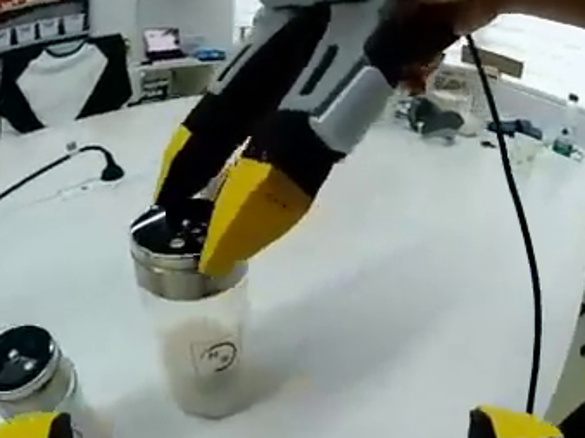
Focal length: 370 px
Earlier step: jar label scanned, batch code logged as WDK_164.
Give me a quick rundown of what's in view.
A gripper with yellow-tipped fingers is at the metal lid of a clear jar on a white table. A second jar with a similar lid is at the lower left, and black cables are visible on both sides. In the background there's a laptop, a black and white chair and some clutter along the table's far edge.
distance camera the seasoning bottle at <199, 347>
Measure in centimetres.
Approx. 16.3 centimetres
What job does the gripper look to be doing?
It seems to be gripping or handling the lid of a clear shaker-style jar.
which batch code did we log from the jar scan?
The logged batch code was WDK_164.
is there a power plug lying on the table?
Yes, a black one on the left.
